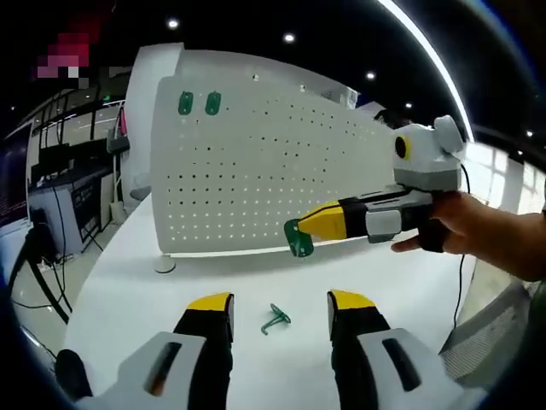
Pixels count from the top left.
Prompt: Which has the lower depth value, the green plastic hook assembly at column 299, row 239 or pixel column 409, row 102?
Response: The green plastic hook assembly at column 299, row 239 is the nearer one.

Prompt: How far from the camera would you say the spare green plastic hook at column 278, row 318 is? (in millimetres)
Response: I'd estimate 243 mm.

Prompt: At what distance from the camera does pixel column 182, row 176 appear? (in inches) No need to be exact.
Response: Around 12 in.

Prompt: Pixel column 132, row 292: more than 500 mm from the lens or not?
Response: Nope.

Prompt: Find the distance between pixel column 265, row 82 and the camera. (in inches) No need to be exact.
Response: Pixel column 265, row 82 sits about 11 in away.

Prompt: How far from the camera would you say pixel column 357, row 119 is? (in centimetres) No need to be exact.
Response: Depth: 39 cm.

